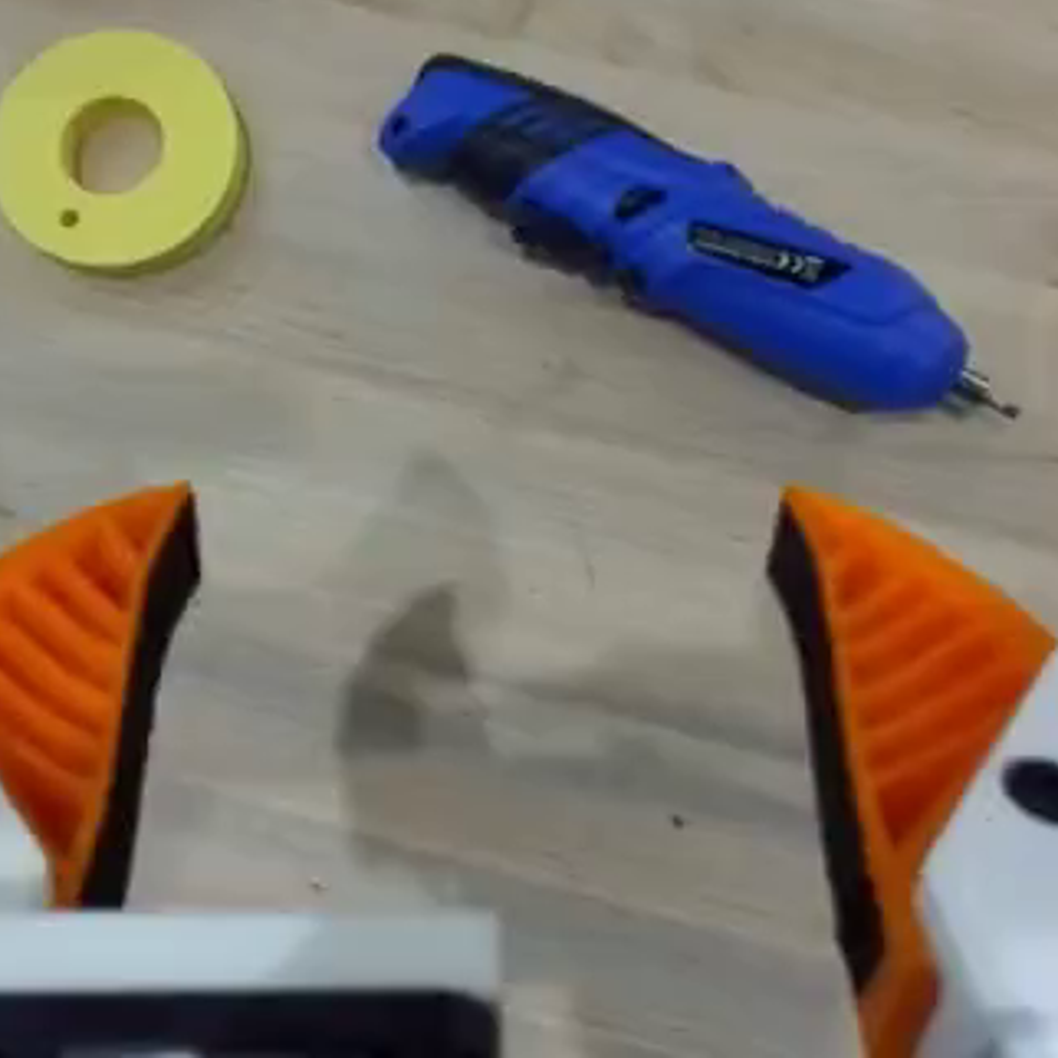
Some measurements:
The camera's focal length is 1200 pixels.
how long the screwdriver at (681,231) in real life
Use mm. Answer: 223 millimetres
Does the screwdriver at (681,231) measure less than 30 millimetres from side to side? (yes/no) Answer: no
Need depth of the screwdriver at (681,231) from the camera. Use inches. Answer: 15.2 inches
